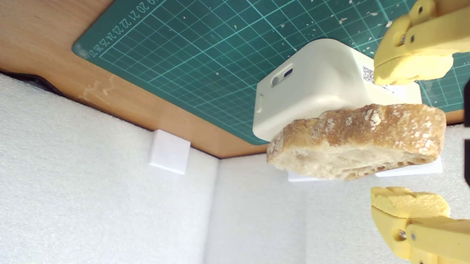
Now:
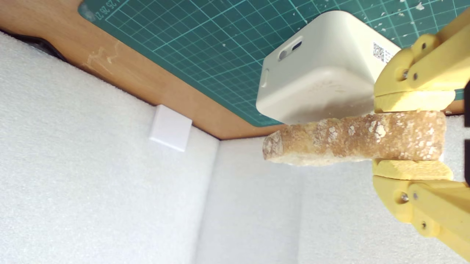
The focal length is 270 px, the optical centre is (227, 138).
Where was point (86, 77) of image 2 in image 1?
[83, 109]
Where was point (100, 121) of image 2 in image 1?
[99, 151]
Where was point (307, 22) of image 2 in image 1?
[296, 50]
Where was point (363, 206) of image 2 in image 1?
[367, 221]
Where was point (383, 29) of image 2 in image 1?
[371, 52]
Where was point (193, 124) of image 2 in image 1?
[191, 146]
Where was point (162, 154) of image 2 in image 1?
[162, 179]
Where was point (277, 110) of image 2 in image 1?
[273, 133]
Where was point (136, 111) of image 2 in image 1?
[134, 138]
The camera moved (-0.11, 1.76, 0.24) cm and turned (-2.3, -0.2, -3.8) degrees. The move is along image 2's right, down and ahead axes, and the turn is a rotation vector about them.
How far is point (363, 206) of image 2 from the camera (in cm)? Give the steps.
In image 1: (367, 221)
Lens distortion: small
With the camera's turn undone = (367, 221) rotated by (2.3, 0.2, 3.8) degrees = (361, 218)
Disparity in y = 218 - 206 = 12 px
Pixels from centre = 218 - 138 = 80 px
Depth = (focal length * move down - pixels from centre * move ahead) / disparity = (270 * 1.76 - 80 * 0.24) / 12 = (475.2 - 19.2) / 12 = 456 / 12 = 38.0 cm
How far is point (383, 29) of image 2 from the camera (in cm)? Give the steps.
In image 1: (371, 52)
Lens distortion: small
With the camera's turn undone = (371, 52) rotated by (2.3, 0.2, 3.8) degrees = (380, 50)
Disparity in y = 50 - 29 = 21 px
Pixels from centre = 50 - 138 = -88 px
Depth = (focal length * move down - pixels from centre * move ahead) / disparity = (270 * 1.76 - (-88) * 0.24) / 21 = (475.2 - (-21.12)) / 21 = 496.32 / 21 = 23.6 cm
